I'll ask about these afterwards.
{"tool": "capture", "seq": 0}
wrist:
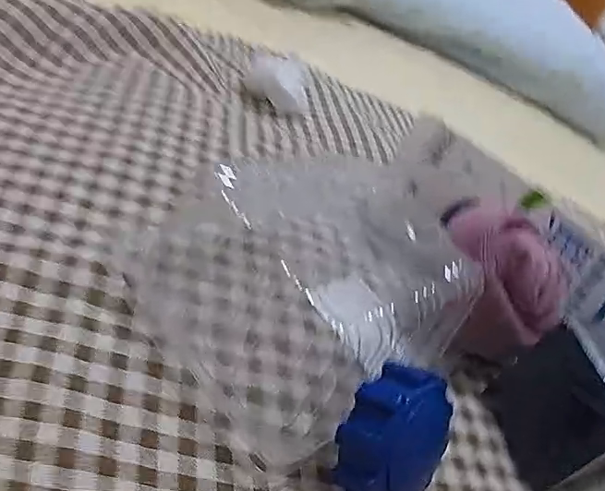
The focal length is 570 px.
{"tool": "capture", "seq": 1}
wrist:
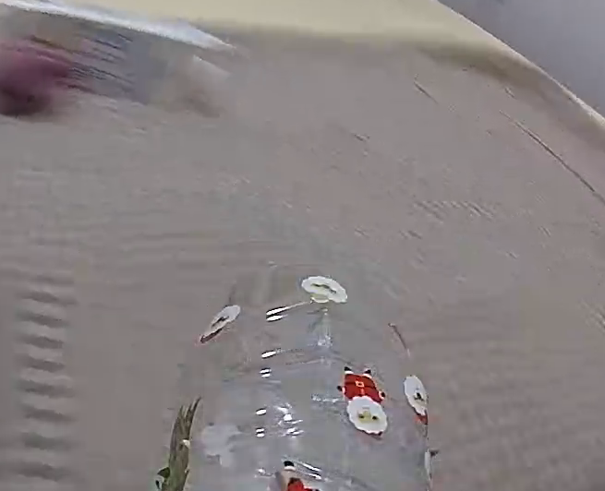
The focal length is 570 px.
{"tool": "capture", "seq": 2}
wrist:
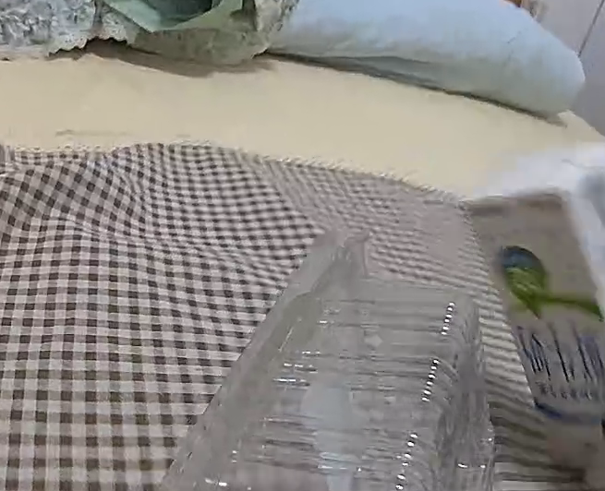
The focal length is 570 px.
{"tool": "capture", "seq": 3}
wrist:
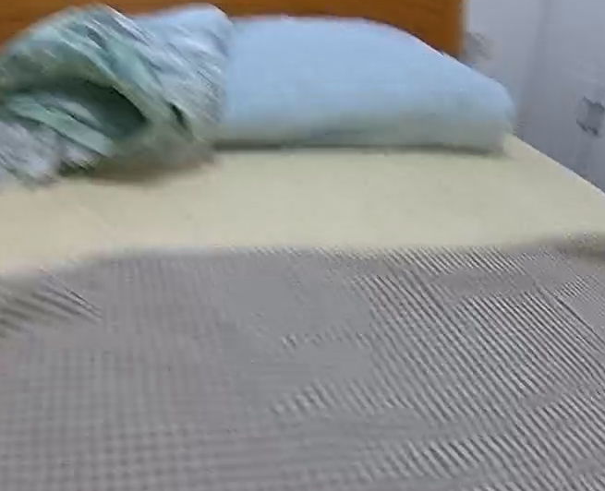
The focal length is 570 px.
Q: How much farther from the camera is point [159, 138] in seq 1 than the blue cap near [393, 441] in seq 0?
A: 27.1 cm
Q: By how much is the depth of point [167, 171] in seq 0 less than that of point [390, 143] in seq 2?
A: 51.5 cm
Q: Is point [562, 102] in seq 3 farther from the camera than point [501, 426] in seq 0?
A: Yep
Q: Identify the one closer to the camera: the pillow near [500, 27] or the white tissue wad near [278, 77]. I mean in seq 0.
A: The white tissue wad
